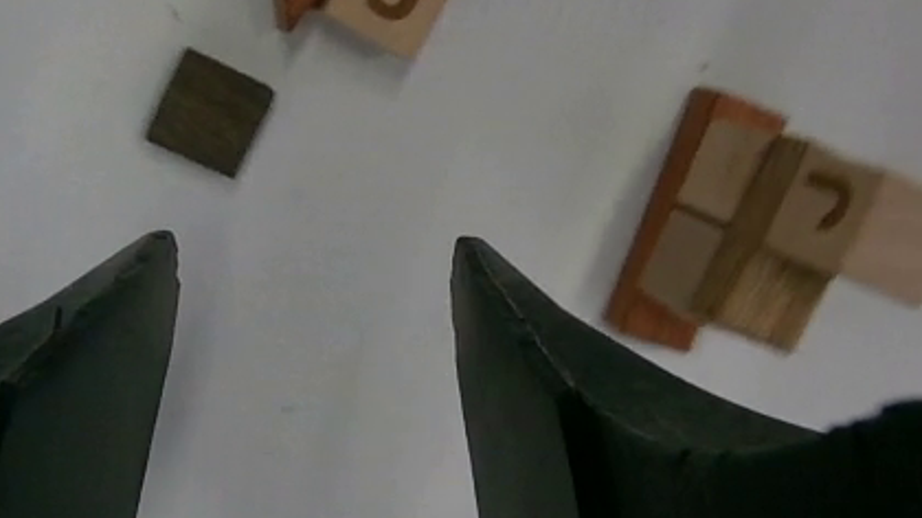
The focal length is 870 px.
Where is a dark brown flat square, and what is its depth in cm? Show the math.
Location: (211, 110)
Edges: (163, 91), (255, 137)
Size in pixels = sqrt((255 - 163)**2 + (137 - 91)**2) = 103 px
Physical size ~ 3.0 cm
Depth = focal length * physical size / size in pixels = 870 * 3.0 / 103 = 25.3 cm
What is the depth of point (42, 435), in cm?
8.4
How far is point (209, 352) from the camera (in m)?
0.284
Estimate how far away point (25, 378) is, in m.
0.084
